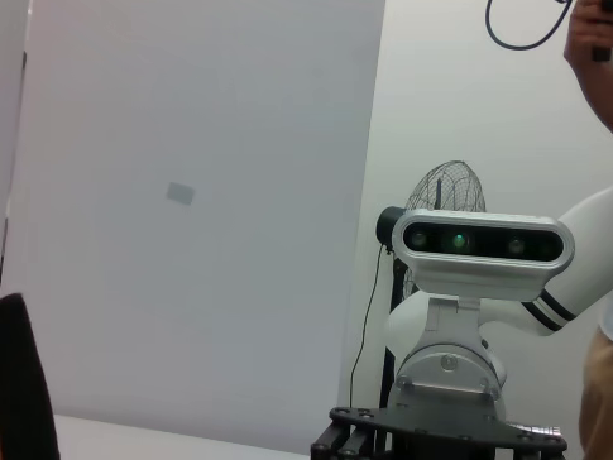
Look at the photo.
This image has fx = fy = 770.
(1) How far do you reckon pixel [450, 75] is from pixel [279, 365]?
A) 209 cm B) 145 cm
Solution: B
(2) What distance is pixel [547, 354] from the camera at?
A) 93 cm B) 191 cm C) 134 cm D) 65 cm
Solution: B
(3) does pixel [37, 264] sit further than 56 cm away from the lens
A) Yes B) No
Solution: A
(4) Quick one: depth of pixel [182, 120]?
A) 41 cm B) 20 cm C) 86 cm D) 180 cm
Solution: C
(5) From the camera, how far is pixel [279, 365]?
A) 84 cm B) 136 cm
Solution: A
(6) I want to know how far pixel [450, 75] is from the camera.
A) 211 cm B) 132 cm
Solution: A
